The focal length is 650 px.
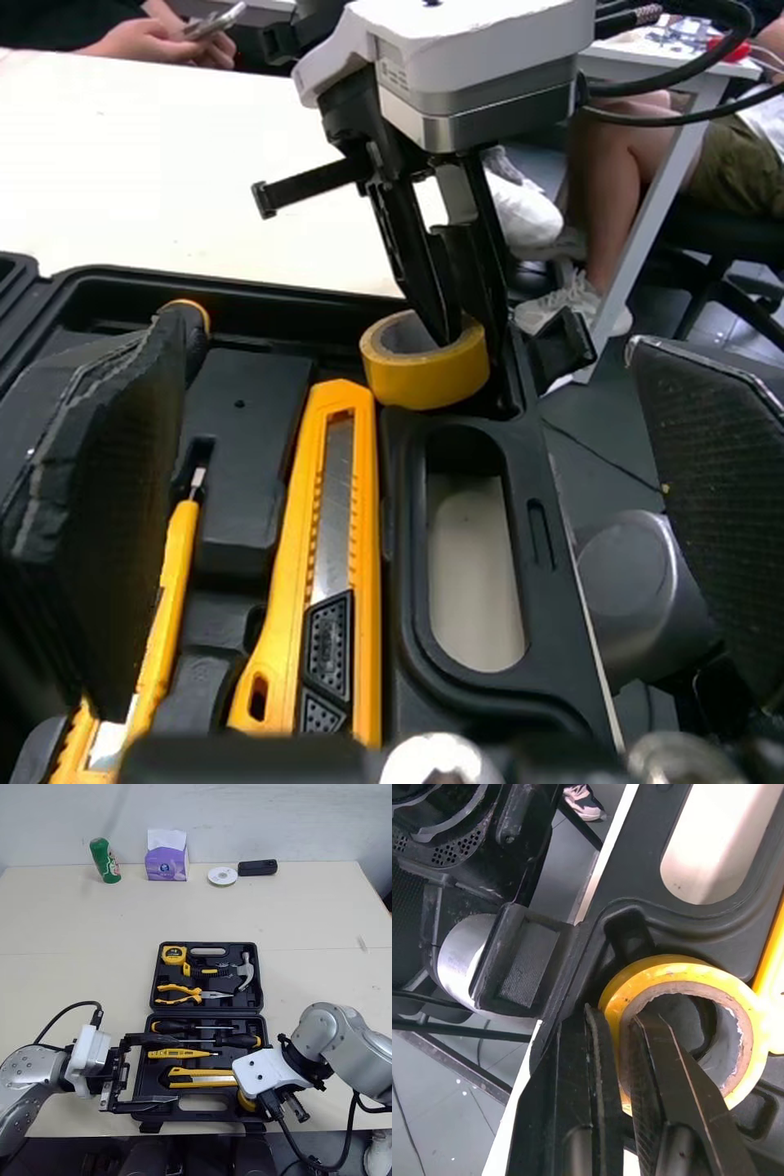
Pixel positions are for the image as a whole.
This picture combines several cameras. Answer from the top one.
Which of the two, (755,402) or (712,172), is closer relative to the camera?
(755,402)

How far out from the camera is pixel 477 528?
8.43 inches

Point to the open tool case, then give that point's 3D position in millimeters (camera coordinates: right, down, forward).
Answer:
(253, 435), at (-46, 14, 211)

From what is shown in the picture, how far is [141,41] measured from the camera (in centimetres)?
73.8

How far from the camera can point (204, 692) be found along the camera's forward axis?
14.7cm

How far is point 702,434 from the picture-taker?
82 mm

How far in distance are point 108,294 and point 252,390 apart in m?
0.080

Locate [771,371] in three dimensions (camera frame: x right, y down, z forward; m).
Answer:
(0.044, -0.002, 0.075)

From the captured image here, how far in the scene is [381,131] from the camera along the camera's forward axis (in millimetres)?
203

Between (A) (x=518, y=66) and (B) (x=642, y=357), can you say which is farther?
(A) (x=518, y=66)

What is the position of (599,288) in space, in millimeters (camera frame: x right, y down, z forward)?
(444, -222, 1383)

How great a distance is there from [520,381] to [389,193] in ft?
0.267

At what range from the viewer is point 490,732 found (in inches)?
5.94

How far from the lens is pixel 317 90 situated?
22.0 centimetres

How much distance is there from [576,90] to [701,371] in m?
0.117

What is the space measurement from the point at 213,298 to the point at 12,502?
209 millimetres

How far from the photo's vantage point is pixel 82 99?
0.486 metres

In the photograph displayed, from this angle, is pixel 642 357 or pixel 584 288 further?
pixel 584 288
